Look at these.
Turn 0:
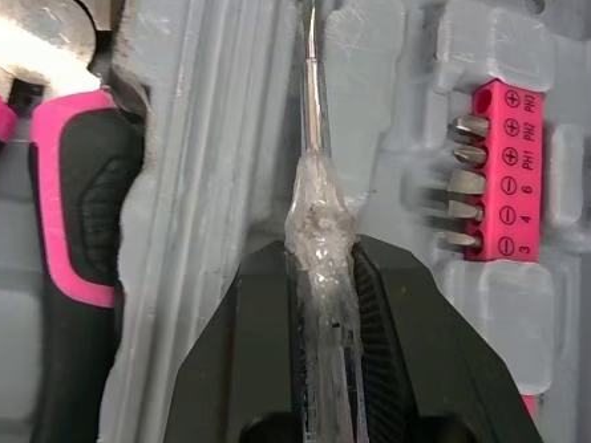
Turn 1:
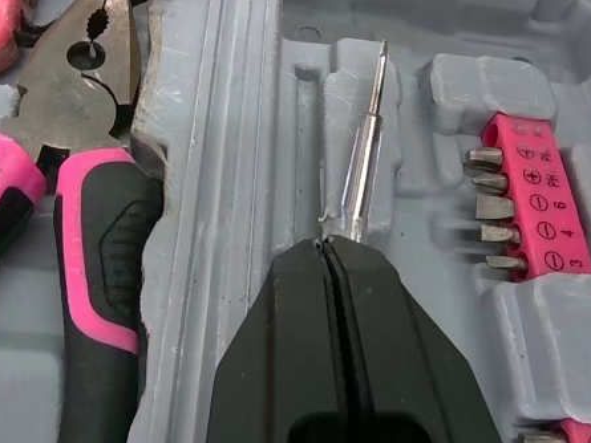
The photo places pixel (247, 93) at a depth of 12 cm.
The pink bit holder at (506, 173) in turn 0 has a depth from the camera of 13 cm.
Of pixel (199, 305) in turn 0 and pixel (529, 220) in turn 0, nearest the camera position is pixel (199, 305) in turn 0.
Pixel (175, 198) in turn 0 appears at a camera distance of 11 cm.
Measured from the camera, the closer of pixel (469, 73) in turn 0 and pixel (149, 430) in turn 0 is pixel (149, 430) in turn 0.
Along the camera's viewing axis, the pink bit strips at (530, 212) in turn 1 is 12 cm out.
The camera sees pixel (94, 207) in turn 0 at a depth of 10 cm.
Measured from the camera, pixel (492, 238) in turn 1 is 12 cm away.
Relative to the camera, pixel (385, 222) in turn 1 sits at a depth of 11 cm.
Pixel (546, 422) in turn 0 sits 14 cm from the camera.
